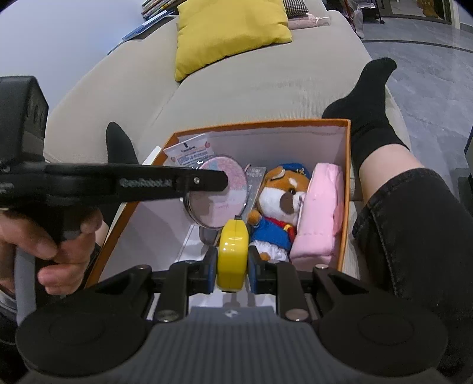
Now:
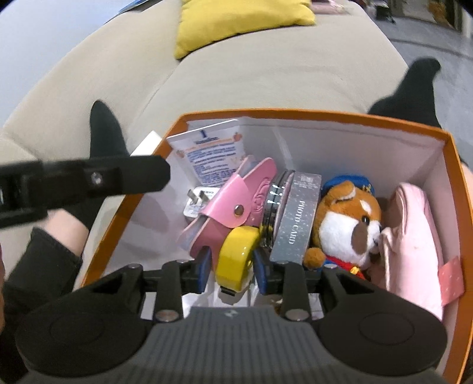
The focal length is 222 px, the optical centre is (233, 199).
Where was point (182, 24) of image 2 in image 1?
[179, 50]
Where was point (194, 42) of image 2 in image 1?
[190, 66]
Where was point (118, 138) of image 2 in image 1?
[130, 153]
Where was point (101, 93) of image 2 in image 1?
[113, 115]
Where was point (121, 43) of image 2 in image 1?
[127, 71]
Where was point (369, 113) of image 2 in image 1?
[321, 115]
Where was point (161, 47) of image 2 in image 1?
[162, 72]
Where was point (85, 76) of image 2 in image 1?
[99, 101]
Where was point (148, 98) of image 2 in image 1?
[154, 118]
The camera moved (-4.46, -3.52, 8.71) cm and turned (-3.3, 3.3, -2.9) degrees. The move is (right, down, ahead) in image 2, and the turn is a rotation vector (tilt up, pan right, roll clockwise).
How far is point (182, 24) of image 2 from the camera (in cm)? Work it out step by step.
Same point in image 1: (179, 50)
Lens distortion: too large to triangulate
Depth by eye ≈ 56.7 cm
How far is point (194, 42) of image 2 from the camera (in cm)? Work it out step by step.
Same point in image 1: (190, 66)
Lens distortion: too large to triangulate
Depth by eye ≈ 55.8 cm
